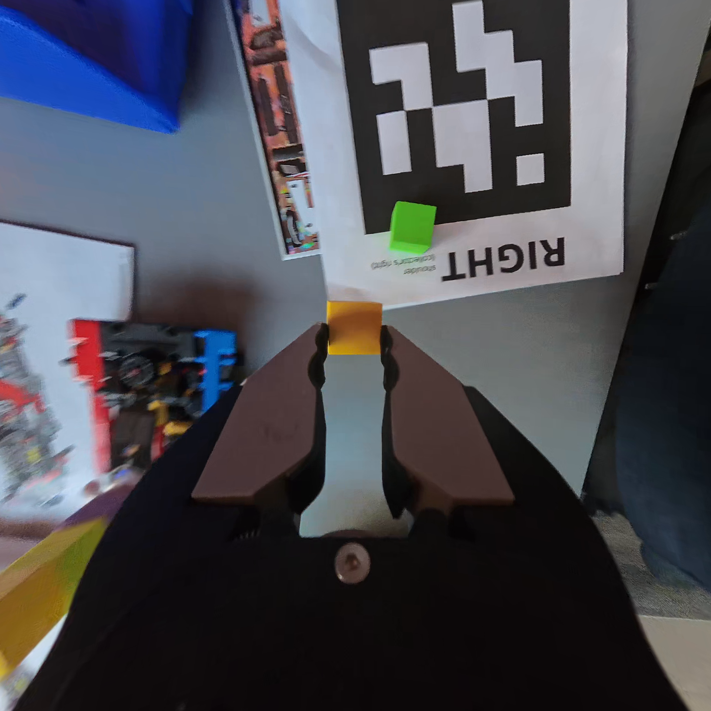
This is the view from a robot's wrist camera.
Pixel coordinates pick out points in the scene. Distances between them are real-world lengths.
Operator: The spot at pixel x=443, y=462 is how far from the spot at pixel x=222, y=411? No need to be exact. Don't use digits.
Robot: six centimetres
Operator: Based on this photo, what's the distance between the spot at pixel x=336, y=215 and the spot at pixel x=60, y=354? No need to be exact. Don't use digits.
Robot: twenty-three centimetres
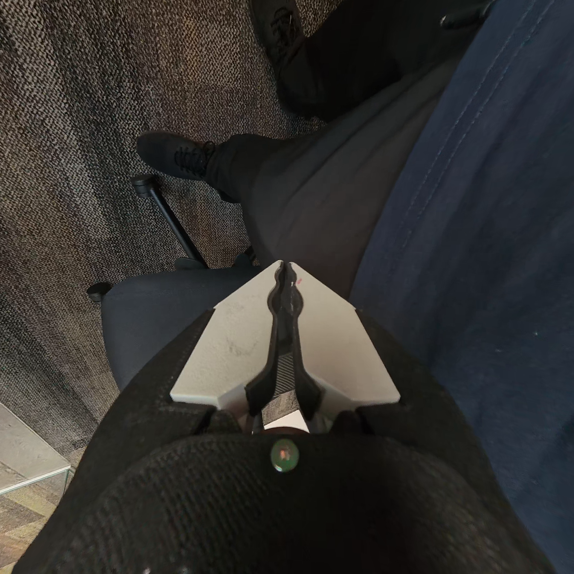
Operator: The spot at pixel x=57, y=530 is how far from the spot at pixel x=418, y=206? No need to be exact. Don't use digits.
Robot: fifteen centimetres
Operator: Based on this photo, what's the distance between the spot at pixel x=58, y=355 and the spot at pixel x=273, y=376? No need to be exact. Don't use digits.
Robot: one hundred seventeen centimetres
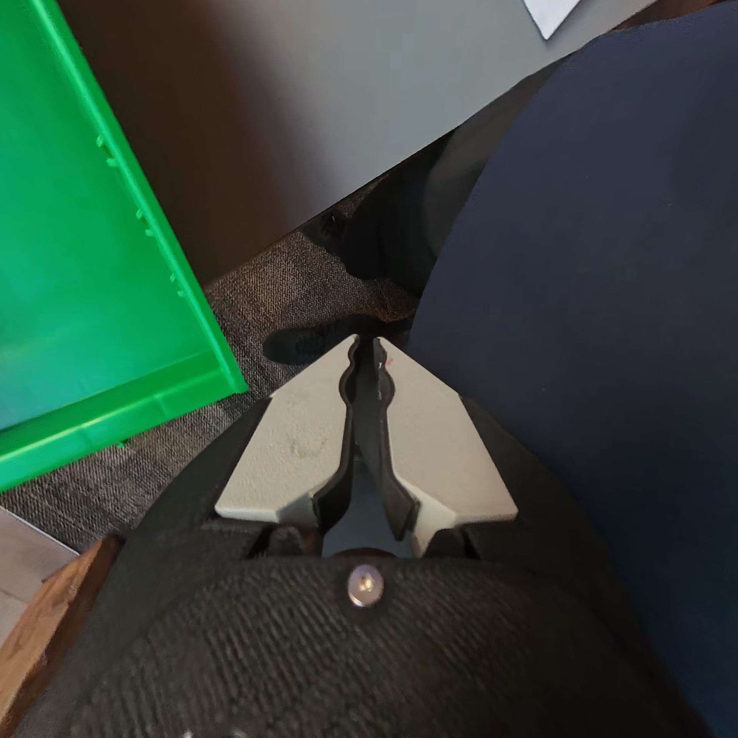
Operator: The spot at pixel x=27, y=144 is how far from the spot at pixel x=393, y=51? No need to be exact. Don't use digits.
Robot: twenty-one centimetres
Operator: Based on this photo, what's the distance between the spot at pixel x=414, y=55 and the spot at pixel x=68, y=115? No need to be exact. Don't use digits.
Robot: twenty centimetres
